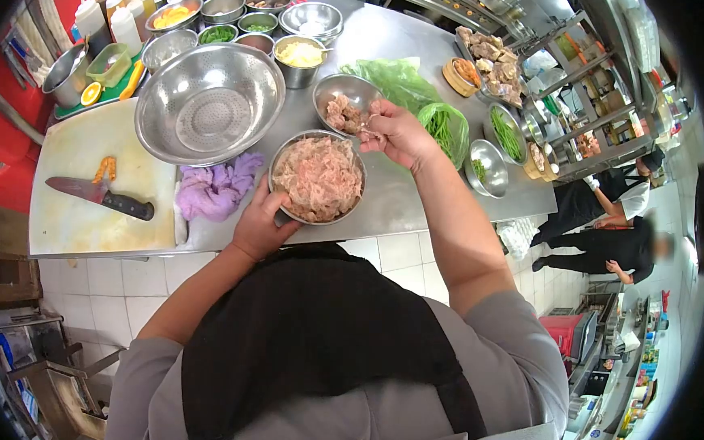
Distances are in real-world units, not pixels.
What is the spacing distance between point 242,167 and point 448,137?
0.531 meters

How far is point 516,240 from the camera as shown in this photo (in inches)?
50.21

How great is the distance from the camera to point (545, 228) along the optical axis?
1.447 m

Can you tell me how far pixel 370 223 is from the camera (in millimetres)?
524

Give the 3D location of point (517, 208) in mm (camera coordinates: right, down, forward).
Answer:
(860, -56, 1079)

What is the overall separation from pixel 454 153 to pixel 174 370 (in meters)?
0.725

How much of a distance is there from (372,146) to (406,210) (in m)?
0.204

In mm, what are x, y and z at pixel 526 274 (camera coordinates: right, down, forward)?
(1661, 512, 1884)

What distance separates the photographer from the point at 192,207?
1.245 feet

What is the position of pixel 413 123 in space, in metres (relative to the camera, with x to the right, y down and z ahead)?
(0.094, -0.143, 0.345)

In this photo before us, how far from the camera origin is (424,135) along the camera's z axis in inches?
13.60

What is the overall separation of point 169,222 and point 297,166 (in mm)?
256

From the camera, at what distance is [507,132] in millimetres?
703

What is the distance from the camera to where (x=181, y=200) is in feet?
1.144

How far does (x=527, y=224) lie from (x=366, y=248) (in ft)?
3.546

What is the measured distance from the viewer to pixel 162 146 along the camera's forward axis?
311 mm

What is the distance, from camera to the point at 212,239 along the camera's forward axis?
16.11 inches

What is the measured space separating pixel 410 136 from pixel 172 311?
0.408 metres

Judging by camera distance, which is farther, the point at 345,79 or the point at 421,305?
the point at 345,79
